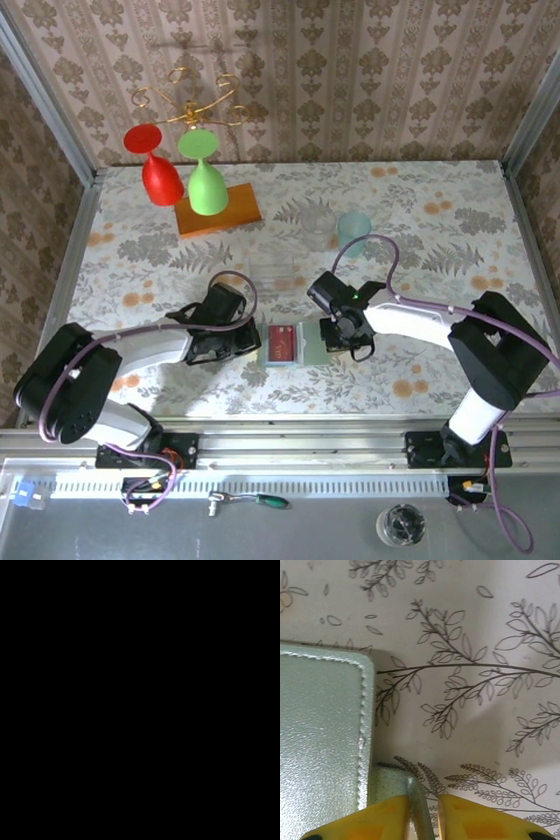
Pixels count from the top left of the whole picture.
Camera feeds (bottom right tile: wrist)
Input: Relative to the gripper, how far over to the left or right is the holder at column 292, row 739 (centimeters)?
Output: Left: 4.8 cm
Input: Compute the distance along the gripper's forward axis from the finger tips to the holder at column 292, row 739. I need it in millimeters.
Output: ~9 mm
